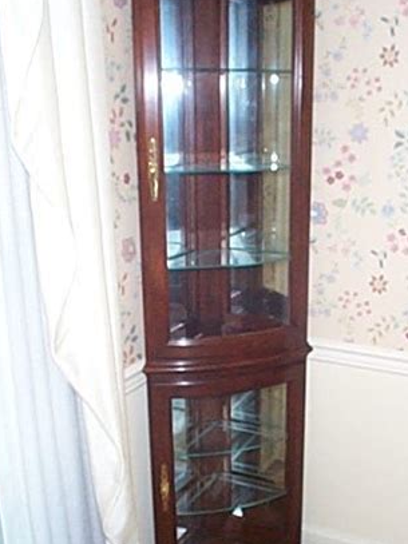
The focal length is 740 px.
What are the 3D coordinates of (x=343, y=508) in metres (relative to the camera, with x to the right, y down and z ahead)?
(0.46, 0.78, 2.38)

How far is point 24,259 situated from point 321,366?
44.7 inches

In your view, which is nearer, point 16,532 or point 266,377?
point 16,532

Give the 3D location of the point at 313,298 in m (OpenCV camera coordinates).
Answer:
(0.34, 0.08, 2.30)

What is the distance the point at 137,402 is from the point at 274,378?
1.37 ft

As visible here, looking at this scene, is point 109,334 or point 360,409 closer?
point 109,334

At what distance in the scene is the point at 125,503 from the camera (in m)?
1.74

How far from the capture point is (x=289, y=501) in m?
2.34

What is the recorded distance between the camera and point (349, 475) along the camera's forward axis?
235 cm

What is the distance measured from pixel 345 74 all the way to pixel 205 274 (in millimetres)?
701

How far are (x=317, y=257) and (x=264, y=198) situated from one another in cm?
26

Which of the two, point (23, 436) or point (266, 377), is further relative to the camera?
point (266, 377)

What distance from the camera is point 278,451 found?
7.65ft

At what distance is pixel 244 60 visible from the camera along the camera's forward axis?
2.09 m

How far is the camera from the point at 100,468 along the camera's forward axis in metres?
1.69

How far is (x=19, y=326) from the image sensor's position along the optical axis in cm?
152

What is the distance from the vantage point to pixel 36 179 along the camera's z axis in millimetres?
1466

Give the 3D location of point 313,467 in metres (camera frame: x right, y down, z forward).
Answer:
(0.36, 0.65, 2.41)

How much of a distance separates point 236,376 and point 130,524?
0.53 metres

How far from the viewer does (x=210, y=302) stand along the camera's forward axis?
2181 millimetres

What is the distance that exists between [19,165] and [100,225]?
0.78 ft
